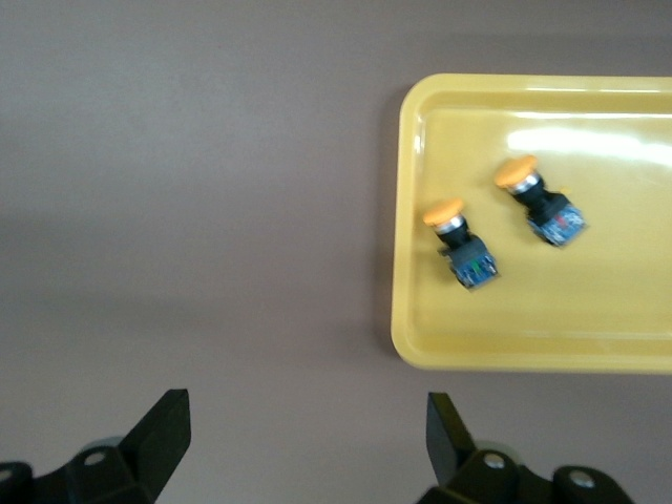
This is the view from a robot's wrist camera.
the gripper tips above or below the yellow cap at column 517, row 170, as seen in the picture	below
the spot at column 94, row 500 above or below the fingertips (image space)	below
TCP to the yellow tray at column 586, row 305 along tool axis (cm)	23.7
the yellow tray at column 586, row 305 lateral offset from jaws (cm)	right: 26.1
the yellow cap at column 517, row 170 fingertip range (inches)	11.2
